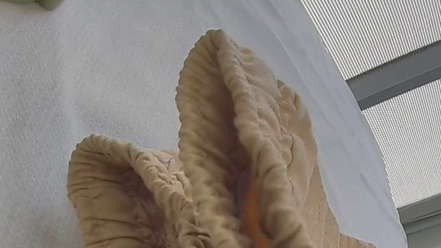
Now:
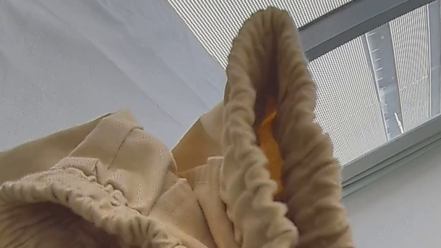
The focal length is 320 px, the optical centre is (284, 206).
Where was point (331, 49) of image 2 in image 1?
[438, 77]
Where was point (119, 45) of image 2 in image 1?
[283, 40]
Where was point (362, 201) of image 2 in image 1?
out of view
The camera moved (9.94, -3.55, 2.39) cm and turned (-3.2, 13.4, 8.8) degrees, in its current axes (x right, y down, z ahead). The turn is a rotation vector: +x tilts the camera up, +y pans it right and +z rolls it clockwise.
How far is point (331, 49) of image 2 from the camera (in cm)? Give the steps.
In image 1: (438, 77)
Lens distortion: too large to triangulate
Depth ≈ 135.2 cm
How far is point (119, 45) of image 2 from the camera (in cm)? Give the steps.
In image 1: (283, 40)
Lens distortion: too large to triangulate
Depth ≈ 43.0 cm
